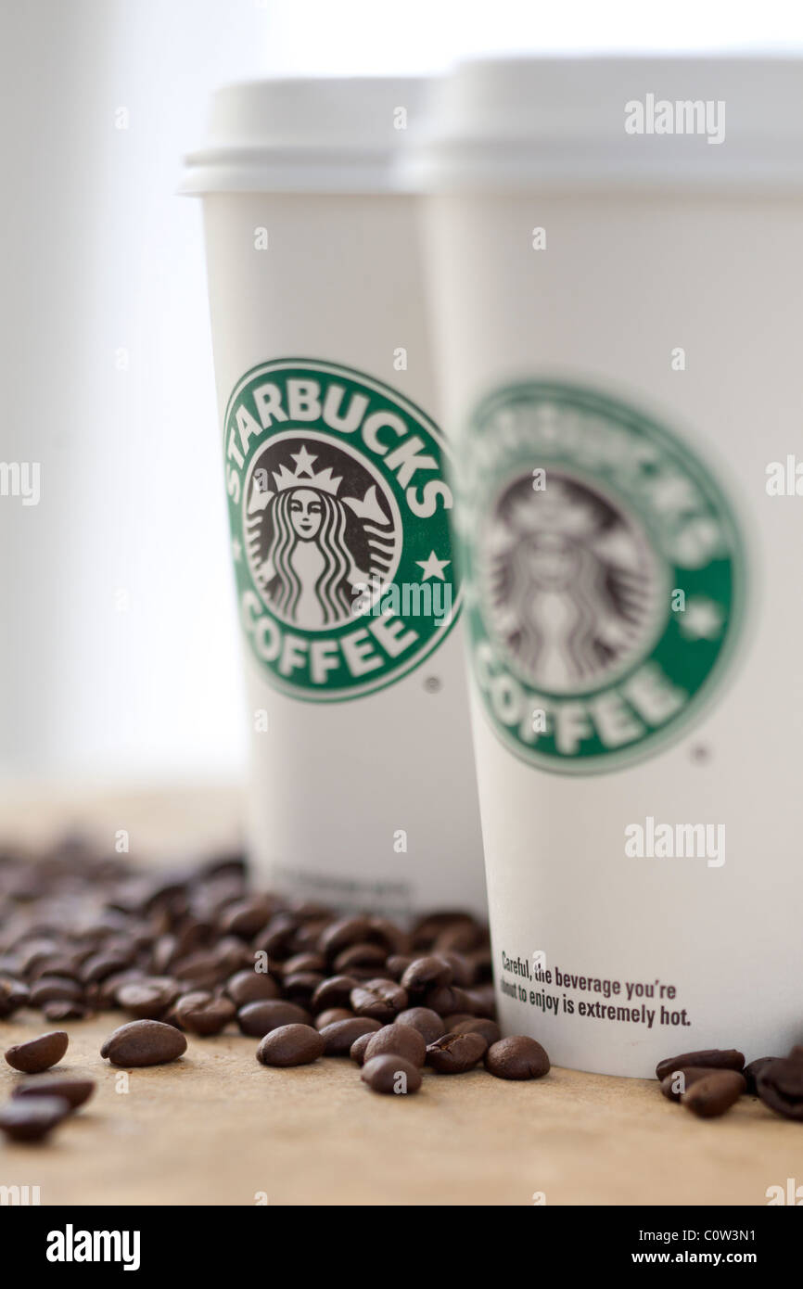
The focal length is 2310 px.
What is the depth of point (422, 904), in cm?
40.3
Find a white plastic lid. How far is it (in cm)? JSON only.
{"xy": [306, 135], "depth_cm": 37.2}
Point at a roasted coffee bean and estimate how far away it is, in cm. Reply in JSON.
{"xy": [143, 1044], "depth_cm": 34.9}
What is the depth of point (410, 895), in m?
0.403
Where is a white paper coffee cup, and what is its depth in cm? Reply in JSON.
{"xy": [337, 499], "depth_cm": 38.0}
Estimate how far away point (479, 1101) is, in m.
0.332
